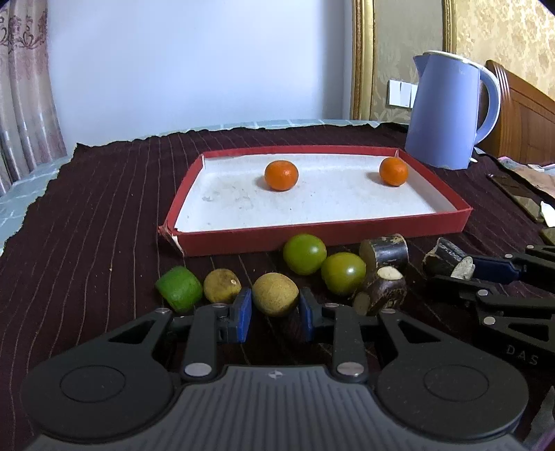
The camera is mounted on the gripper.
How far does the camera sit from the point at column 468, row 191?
34 centimetres
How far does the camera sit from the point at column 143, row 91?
78 centimetres
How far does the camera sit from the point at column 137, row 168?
42 centimetres
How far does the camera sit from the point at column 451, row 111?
36 centimetres
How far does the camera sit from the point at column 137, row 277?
21 centimetres
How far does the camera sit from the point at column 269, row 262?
22 centimetres
